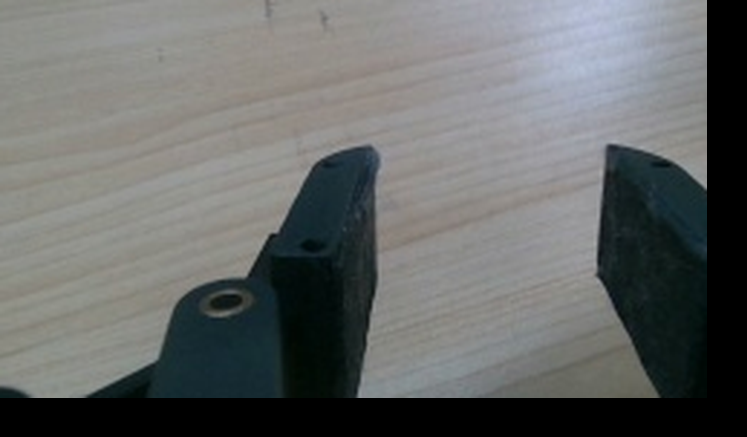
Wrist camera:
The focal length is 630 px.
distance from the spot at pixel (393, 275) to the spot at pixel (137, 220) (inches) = 3.0
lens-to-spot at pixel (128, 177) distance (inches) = 7.8
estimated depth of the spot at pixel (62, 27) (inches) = 10.2
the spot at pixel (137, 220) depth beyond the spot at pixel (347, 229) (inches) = 4.1
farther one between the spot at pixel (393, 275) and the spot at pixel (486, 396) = spot at pixel (393, 275)
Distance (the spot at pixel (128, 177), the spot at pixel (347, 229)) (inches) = 5.3
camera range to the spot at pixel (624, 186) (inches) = 3.5
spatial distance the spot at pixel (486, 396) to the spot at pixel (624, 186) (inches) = 2.8
